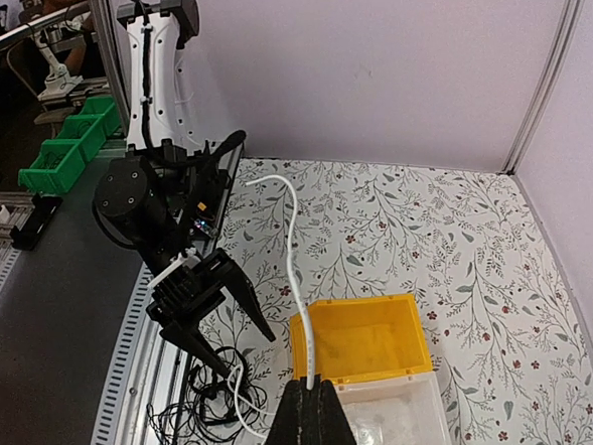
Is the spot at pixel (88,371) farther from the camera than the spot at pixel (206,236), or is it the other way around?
spot at pixel (206,236)

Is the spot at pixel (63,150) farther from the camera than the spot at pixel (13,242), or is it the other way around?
spot at pixel (63,150)

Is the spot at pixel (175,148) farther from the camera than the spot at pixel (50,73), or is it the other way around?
spot at pixel (50,73)

